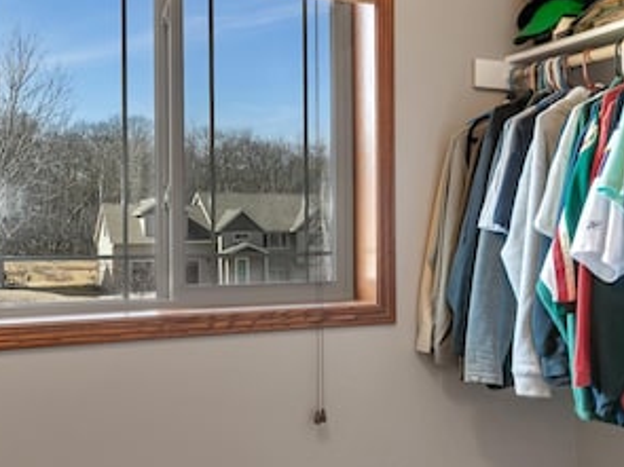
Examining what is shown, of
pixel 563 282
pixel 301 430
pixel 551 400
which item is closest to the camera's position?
pixel 563 282

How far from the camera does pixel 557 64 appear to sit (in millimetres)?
2182

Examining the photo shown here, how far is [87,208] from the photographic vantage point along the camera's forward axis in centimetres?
192

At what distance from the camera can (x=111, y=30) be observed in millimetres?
1959

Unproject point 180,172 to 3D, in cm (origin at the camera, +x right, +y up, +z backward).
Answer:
(-38, 18, -202)

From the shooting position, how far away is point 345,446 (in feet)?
6.88

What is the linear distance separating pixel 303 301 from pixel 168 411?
0.54 metres

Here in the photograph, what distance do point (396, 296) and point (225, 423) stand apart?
65cm

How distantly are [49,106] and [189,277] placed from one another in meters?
0.61

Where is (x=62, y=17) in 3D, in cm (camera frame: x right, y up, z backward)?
(-69, 59, -190)

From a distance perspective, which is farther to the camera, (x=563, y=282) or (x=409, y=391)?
(x=409, y=391)

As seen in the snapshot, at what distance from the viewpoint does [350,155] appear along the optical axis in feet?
7.32

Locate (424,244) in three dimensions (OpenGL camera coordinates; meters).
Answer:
(0.34, -0.03, -2.24)

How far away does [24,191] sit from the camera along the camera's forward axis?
1837 millimetres

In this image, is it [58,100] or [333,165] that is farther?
[333,165]

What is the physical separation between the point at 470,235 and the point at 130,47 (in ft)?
3.62

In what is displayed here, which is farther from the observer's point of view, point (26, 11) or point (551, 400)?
point (551, 400)

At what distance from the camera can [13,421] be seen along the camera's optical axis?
1.69 m

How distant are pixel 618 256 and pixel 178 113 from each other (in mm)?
1192

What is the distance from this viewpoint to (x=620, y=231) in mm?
1570

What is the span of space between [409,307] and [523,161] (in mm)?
561

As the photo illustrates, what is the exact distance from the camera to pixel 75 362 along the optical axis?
176 centimetres

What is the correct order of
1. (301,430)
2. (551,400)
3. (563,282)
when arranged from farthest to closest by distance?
1. (551,400)
2. (301,430)
3. (563,282)
